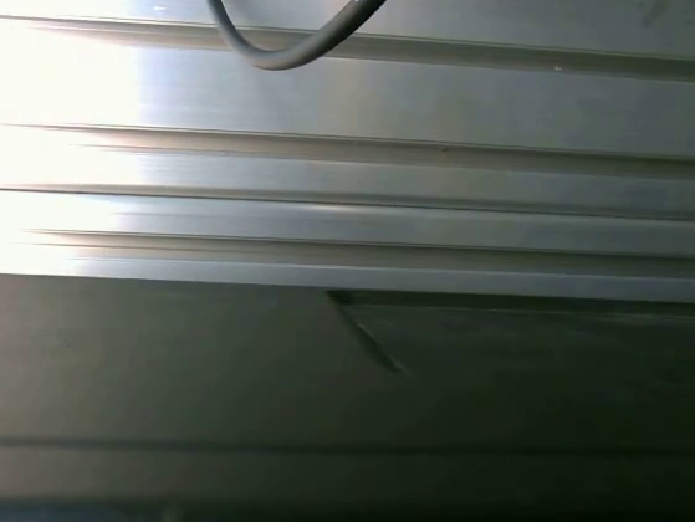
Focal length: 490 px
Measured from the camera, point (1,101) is 19.1 cm away.
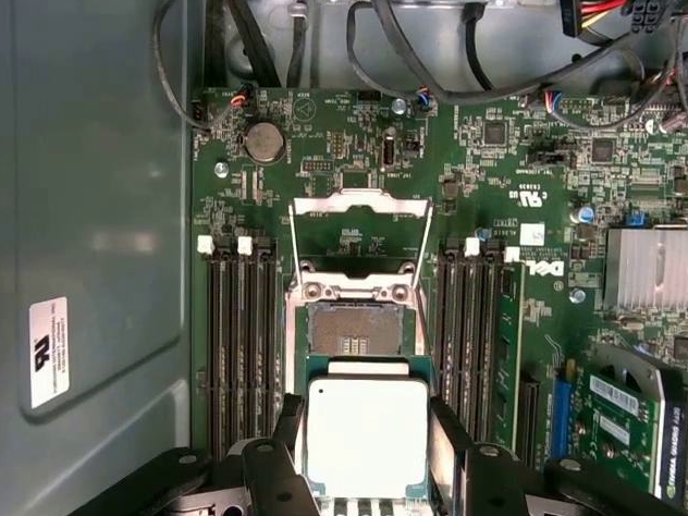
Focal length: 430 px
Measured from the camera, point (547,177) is 23.6 cm away.
